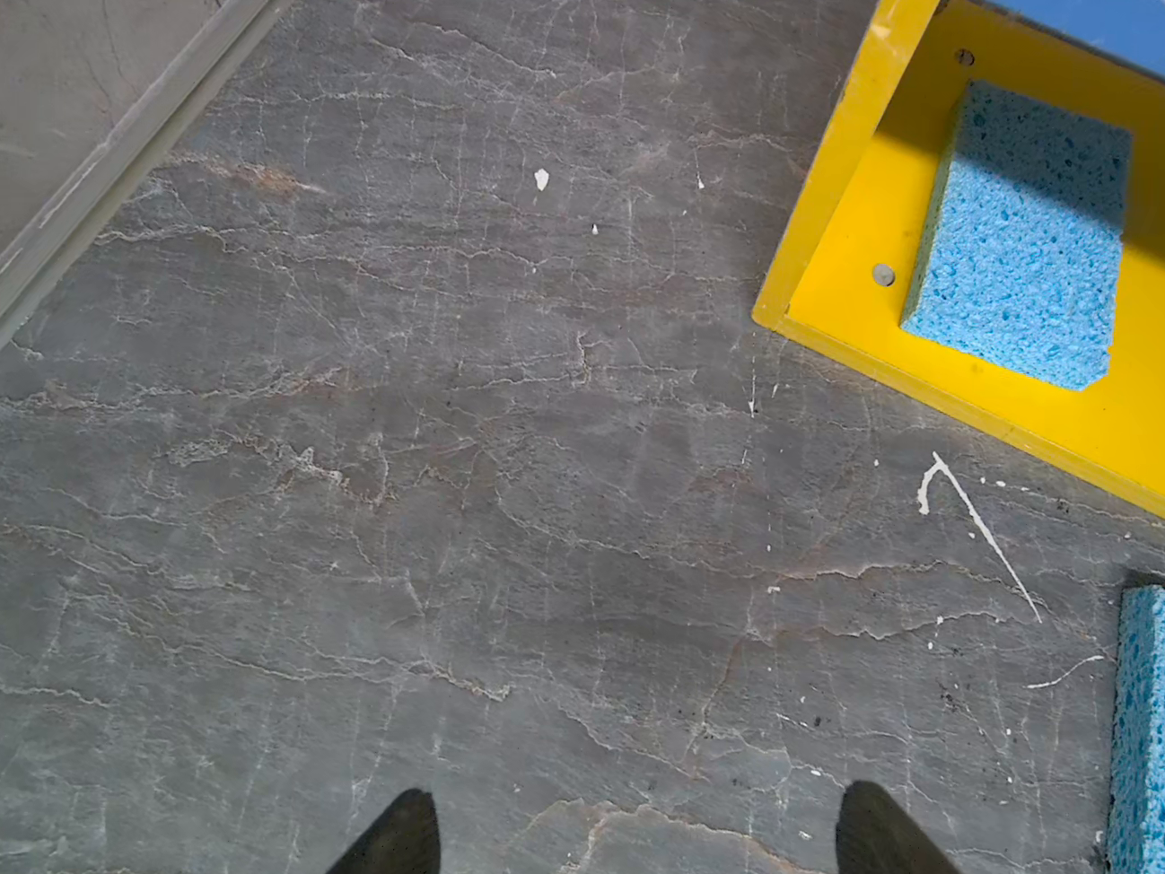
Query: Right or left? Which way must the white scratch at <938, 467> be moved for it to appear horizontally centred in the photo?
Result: left
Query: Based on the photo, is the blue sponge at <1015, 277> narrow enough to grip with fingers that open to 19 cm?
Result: yes
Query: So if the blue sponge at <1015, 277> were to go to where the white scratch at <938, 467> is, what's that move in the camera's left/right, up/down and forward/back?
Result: left 2.9 cm / down 7.0 cm / forward 0.4 cm
